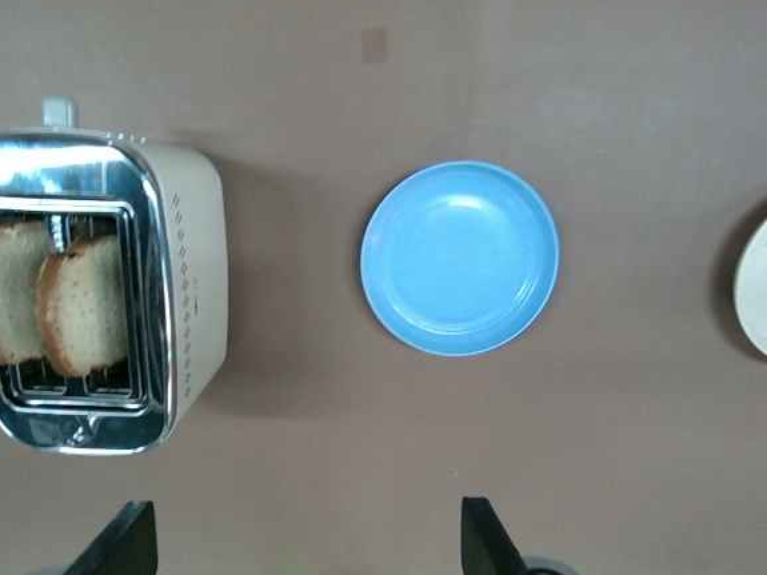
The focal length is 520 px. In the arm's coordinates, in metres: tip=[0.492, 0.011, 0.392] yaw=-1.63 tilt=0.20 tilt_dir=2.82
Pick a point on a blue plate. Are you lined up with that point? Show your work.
Blue plate: pixel (460, 254)
Where the gripper would land: (352, 267)
Error right in the image: about 0.112 m
Error up in the image: about 0.014 m
Image right, in the arm's axes = (cos(yaw), sin(yaw)) = (cos(-1.63), sin(-1.63)) = (-0.059, -0.998)
Image up, in the arm's axes = (-sin(yaw), cos(yaw)) = (0.998, -0.059)
Move = error right * image right + error up * image up = 0.112 * (-0.059, -0.998) + 0.014 * (0.998, -0.059) = (0.007, -0.113) m
New position = tip + move = (0.492, 0.011) + (0.007, -0.113) = (0.499, -0.102) m
Length of the move = sqrt(0.007^2 + (-0.113)^2) = 0.113 m
Lined up (within 0.02 m)? 0.113 >= 0.02, so no
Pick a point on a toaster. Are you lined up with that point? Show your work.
Toaster: pixel (87, 182)
Where the gripper would land: (352, 267)
Error right in the image: about -0.176 m
Error up in the image: about 0.098 m
Image right, in the arm's axes = (cos(yaw), sin(yaw)) = (cos(-1.63), sin(-1.63)) = (-0.059, -0.998)
Image up, in the arm's axes = (-sin(yaw), cos(yaw)) = (0.998, -0.059)
Move = error right * image right + error up * image up = -0.176 * (-0.059, -0.998) + 0.098 * (0.998, -0.059) = (0.108, 0.170) m
New position = tip + move = (0.492, 0.011) + (0.108, 0.170) = (0.600, 0.181) m
Length of the move = sqrt(0.108^2 + 0.170^2) = 0.201 m
Lined up (within 0.02 m)? 0.201 >= 0.02, so no
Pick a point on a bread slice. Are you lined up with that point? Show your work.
Bread slice: pixel (80, 280)
Where the gripper would land: (352, 267)
Error right in the image: about -0.185 m
Error up in the image: about 0.031 m, ignoring height (the point only appears below the landing spot because of the viewpoint)
Image right, in the arm's axes = (cos(yaw), sin(yaw)) = (cos(-1.63), sin(-1.63)) = (-0.059, -0.998)
Image up, in the arm's axes = (-sin(yaw), cos(yaw)) = (0.998, -0.059)
Move = error right * image right + error up * image up = -0.185 * (-0.059, -0.998) + 0.031 * (0.998, -0.059) = (0.042, 0.183) m
New position = tip + move = (0.492, 0.011) + (0.042, 0.183) = (0.534, 0.194) m
Length of the move = sqrt(0.042^2 + 0.183^2) = 0.188 m
Lined up (within 0.02 m)? 0.188 >= 0.02, so no
